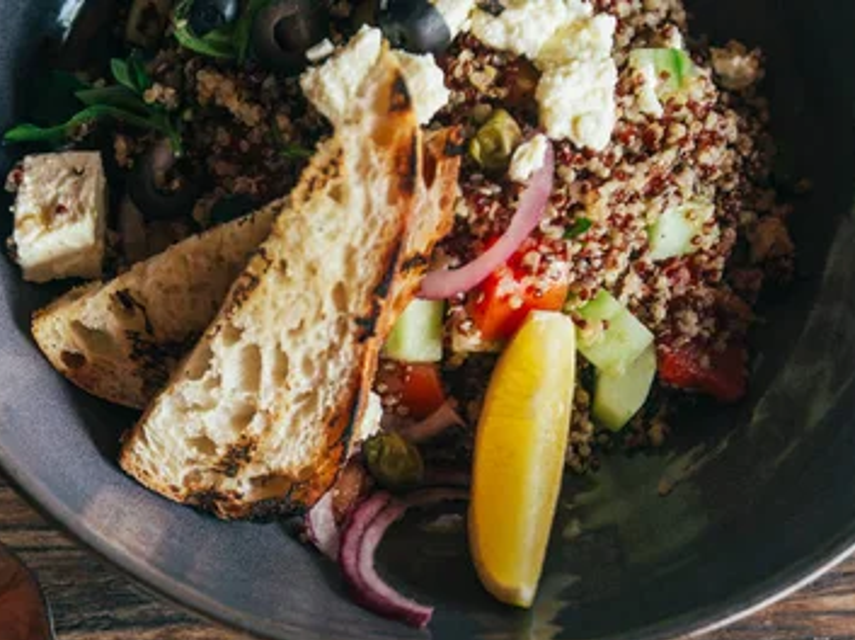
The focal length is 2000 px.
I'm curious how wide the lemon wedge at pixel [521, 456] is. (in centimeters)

2.0cm.

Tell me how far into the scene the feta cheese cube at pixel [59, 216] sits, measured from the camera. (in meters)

0.459m.

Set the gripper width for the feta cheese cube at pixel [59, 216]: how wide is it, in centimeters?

2.1cm.

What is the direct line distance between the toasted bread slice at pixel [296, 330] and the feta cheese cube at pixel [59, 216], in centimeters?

6.3cm.

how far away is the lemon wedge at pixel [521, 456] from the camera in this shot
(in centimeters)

45.1cm.

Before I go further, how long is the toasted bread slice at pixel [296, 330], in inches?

4.0in.

